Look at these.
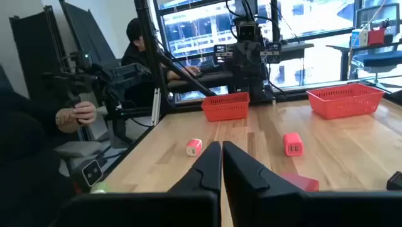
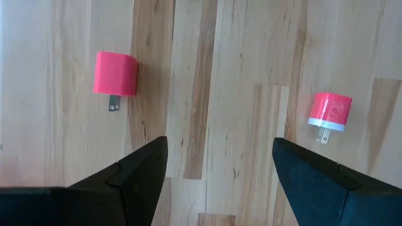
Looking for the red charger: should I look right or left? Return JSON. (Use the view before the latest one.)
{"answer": "right"}

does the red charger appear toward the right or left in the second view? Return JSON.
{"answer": "left"}

